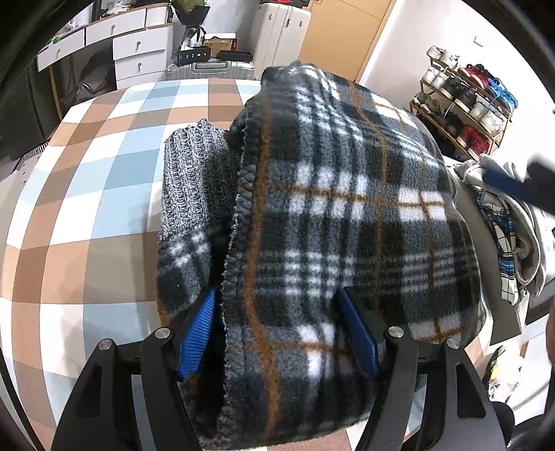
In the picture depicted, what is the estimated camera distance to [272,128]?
0.09 m

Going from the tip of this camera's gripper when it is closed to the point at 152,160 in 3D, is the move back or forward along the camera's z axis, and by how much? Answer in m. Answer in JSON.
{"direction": "forward", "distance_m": 0.069}

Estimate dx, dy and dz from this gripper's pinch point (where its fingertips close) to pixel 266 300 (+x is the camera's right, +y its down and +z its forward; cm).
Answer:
(-0.4, -0.9, -4.2)

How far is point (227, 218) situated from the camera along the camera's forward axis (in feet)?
0.37

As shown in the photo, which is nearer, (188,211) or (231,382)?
(231,382)

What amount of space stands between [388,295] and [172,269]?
0.385 feet

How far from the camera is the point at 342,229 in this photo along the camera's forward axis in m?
0.10

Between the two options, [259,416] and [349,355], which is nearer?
[259,416]

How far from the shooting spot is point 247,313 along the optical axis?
0.09m

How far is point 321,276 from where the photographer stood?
9.9 centimetres

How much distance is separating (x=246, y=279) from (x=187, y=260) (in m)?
0.03

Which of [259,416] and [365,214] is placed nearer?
[259,416]

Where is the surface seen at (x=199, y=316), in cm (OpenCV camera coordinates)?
(-3.3, 3.3, 8.3)

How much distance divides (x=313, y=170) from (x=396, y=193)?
5.6cm

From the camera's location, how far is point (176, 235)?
3.85 inches

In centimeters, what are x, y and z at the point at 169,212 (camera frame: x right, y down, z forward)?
(-5.5, -1.3, 9.9)

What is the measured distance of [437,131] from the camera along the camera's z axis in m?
1.03

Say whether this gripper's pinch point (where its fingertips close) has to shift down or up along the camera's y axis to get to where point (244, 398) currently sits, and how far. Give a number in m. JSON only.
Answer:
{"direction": "down", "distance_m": 0.031}

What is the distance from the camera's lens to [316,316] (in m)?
0.09

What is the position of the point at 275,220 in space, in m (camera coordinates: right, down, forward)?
(-0.001, -0.008, 0.091)

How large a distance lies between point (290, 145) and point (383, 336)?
0.289ft

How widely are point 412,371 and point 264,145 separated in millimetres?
105

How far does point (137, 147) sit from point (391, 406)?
0.31 meters

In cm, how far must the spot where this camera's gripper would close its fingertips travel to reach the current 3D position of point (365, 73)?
247.2

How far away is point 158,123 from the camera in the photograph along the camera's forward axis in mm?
240
